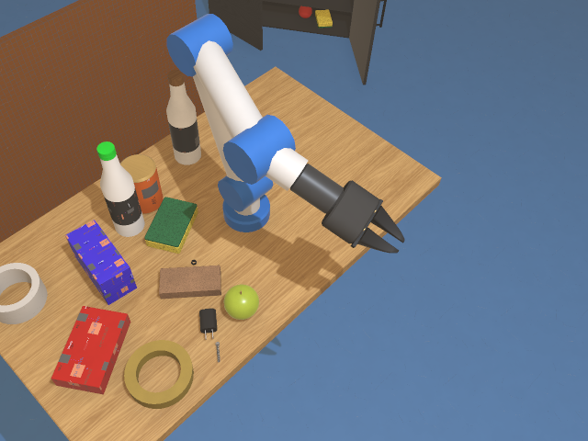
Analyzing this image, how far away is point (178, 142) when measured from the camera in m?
1.279

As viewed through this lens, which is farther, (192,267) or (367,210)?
(192,267)

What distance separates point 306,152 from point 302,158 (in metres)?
0.483

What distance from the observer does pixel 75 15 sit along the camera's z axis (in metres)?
1.399

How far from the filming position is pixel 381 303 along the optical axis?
2086 mm

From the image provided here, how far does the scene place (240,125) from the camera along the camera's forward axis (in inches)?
35.06

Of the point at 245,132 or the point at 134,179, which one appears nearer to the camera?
the point at 245,132

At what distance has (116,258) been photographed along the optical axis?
1.093m

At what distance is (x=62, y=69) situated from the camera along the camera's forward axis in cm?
146.0

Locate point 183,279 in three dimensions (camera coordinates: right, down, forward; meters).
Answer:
(-0.210, 0.112, 1.134)

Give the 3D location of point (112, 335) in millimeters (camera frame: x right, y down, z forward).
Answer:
(-319, 203, 1050)

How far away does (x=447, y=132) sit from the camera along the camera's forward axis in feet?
8.508

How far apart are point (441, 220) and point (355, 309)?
0.532m

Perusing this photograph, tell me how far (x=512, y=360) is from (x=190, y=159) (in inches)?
51.24

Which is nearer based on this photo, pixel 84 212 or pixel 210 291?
pixel 210 291

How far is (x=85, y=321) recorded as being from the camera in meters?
1.064

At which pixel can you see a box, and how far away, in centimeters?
(92,350), 103.2 centimeters

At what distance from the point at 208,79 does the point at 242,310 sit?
0.408 m
